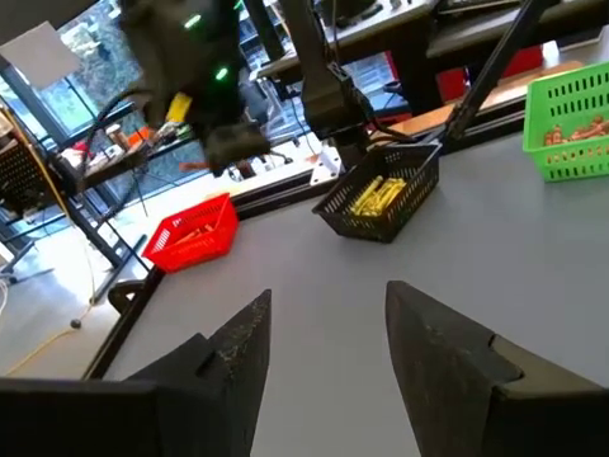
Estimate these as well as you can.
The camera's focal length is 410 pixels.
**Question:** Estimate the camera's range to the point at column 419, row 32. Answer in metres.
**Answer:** 0.844m or so.

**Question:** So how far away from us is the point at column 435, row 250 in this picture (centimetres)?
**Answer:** I'd say 46.4cm.

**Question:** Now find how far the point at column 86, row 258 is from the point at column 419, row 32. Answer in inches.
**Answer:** About 132.4in, straight-line.

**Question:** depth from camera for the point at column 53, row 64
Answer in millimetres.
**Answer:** 3025mm.

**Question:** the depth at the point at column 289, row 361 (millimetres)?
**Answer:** The camera is 427mm from the point at column 289, row 361.

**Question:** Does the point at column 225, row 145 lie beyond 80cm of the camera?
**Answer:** nope

